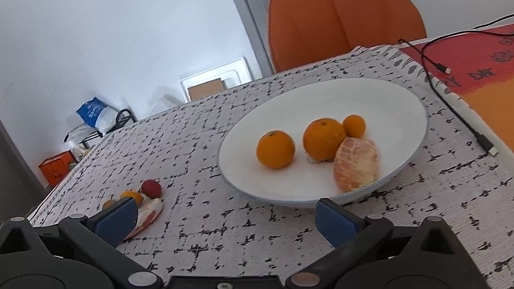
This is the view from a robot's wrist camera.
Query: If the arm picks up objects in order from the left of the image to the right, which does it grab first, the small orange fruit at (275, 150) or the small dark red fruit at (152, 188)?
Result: The small dark red fruit.
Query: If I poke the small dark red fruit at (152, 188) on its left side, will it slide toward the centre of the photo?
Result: Yes.
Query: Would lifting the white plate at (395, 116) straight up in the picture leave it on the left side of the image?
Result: No.
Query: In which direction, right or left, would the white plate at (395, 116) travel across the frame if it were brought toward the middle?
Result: Left.
